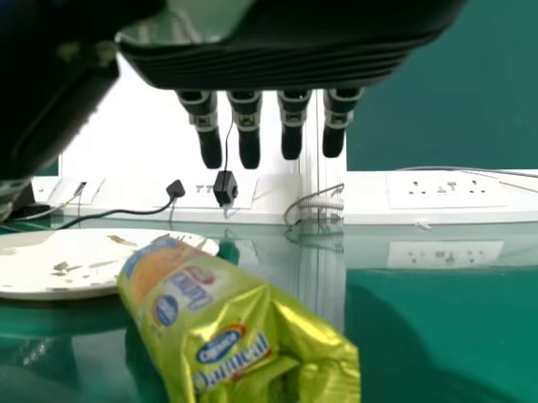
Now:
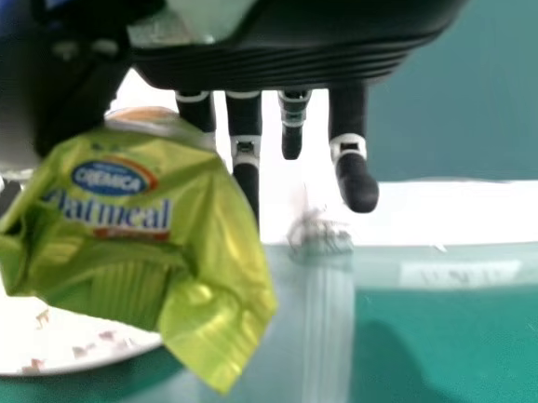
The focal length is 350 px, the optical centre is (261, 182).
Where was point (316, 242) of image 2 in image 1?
[310, 224]
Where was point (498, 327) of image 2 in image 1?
[478, 288]
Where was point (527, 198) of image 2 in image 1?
[513, 191]
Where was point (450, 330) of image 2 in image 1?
[432, 289]
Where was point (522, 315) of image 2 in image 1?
[501, 281]
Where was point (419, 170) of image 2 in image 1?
[410, 162]
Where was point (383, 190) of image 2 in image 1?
[376, 179]
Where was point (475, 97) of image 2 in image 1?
[465, 93]
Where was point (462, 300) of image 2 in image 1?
[445, 269]
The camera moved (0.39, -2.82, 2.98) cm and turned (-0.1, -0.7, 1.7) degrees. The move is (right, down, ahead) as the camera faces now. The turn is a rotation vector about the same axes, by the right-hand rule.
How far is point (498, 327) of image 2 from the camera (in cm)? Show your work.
Match in image 1: (478, 288)
Lens distortion: too large to triangulate
Depth ≈ 21.6 cm
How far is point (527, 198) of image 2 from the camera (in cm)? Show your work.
Match in image 1: (513, 191)
Lens distortion: too large to triangulate
Depth ≈ 53.0 cm
